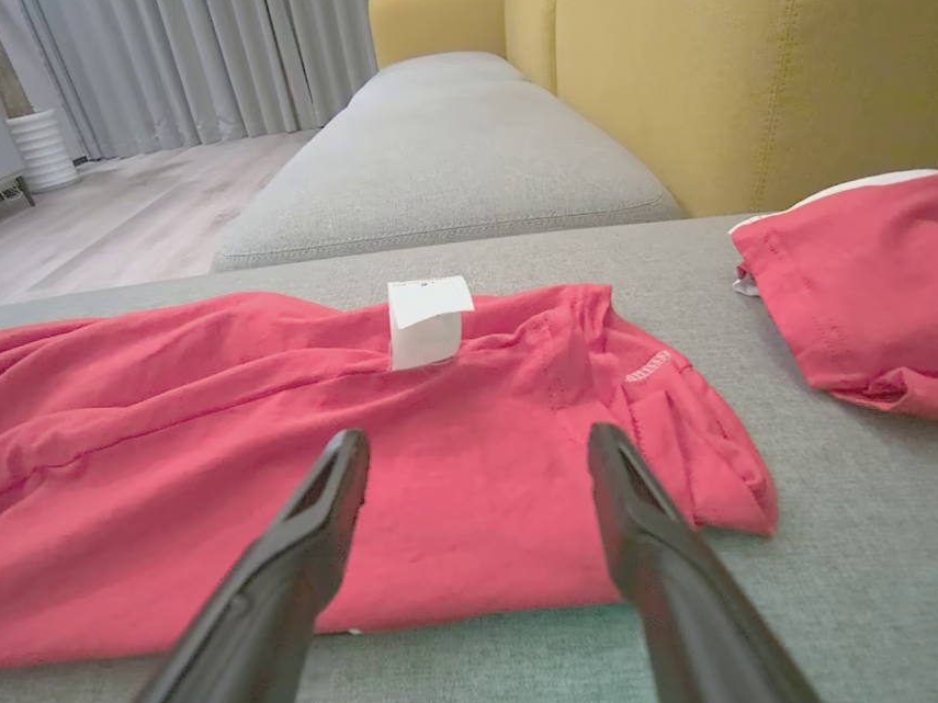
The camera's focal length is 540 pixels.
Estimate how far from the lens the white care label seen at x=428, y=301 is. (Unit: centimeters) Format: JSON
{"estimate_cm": 17.6}
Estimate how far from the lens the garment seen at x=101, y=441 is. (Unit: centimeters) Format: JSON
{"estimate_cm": 18.6}
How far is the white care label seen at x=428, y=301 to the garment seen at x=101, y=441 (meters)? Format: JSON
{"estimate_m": 0.124}
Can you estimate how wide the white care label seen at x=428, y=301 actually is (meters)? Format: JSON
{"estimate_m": 0.023}
